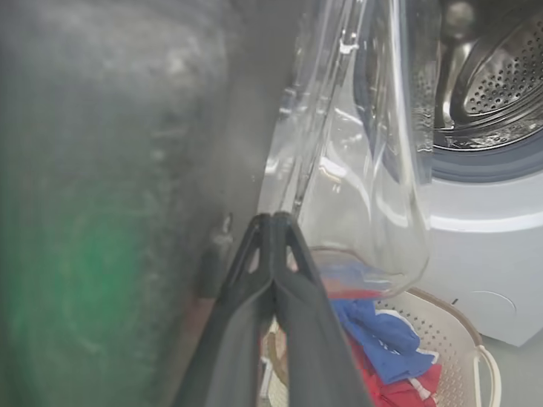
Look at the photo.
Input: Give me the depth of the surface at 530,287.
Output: 572mm.
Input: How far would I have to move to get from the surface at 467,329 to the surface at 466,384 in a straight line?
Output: 78mm.
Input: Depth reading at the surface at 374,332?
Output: 521mm.
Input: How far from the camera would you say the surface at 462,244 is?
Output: 566mm.
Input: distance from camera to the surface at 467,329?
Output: 533mm.
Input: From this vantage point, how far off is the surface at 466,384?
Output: 495mm.
